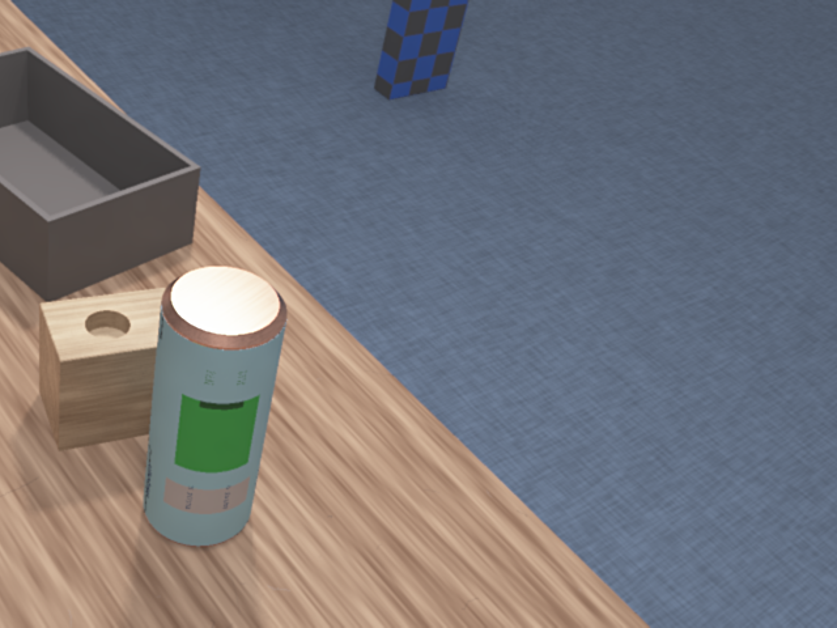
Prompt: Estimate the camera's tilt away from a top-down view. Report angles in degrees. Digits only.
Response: 53

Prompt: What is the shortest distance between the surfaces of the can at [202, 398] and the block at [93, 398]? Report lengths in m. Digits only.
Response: 0.03

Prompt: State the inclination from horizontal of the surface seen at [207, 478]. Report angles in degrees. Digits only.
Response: 90

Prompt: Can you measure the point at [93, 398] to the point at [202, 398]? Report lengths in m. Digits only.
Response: 0.11

